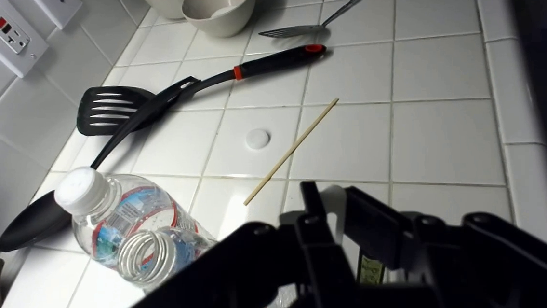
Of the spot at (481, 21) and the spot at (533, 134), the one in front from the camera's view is the spot at (533, 134).
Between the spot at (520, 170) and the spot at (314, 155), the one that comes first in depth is the spot at (520, 170).
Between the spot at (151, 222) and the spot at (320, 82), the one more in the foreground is the spot at (151, 222).
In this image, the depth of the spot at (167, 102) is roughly 52.5 centimeters.
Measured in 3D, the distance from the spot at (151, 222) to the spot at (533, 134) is 36.4 centimeters.
